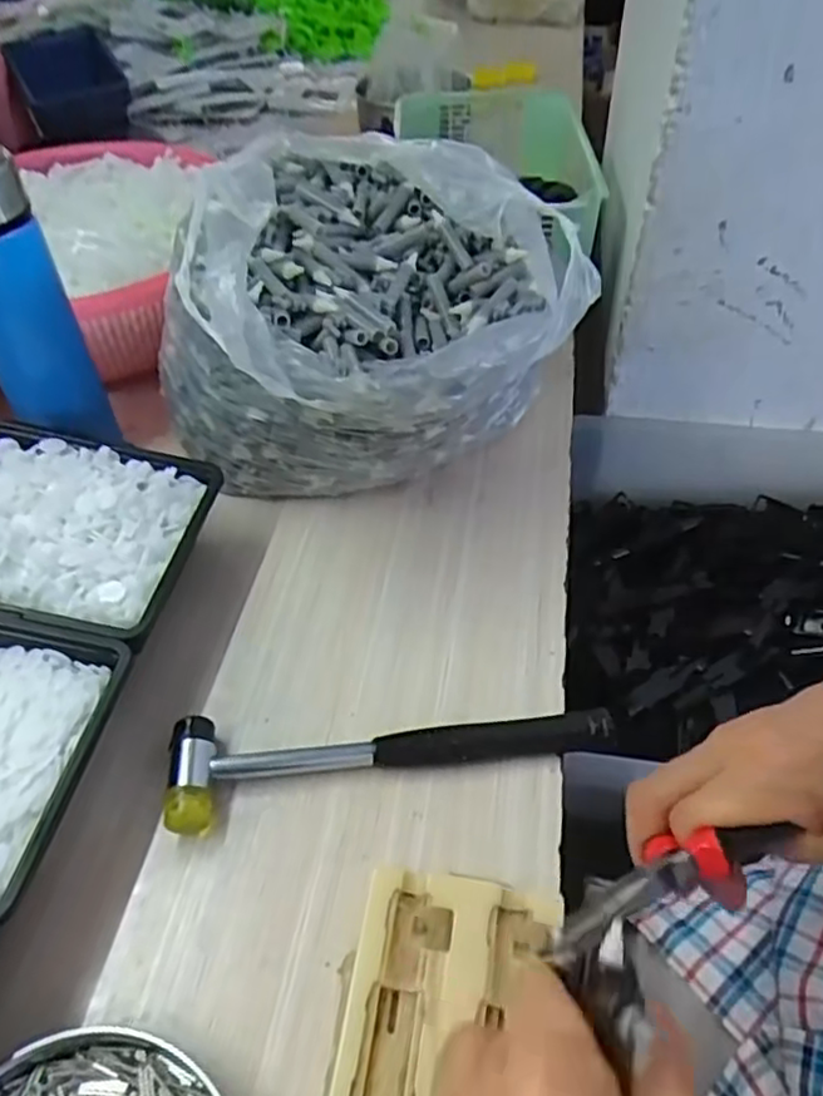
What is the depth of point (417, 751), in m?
0.397
